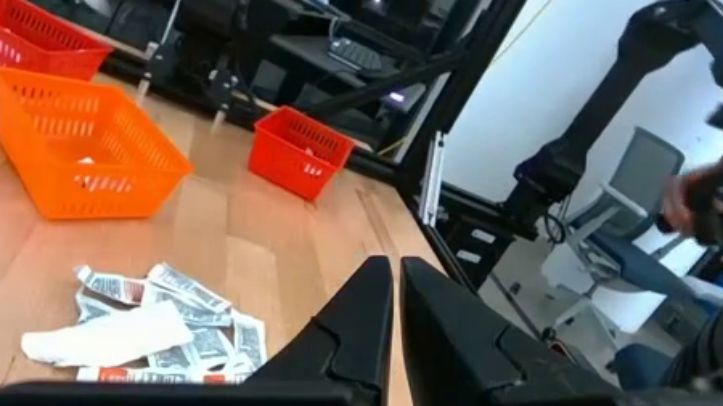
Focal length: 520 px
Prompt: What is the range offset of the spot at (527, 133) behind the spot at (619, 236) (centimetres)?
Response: 53.2

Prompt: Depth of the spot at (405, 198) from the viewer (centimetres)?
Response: 83.6

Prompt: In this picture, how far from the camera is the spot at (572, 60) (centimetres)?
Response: 261.6

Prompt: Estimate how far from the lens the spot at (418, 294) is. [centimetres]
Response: 8.8

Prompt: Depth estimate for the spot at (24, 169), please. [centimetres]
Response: 38.3

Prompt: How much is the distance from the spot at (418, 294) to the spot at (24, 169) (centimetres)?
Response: 40.0

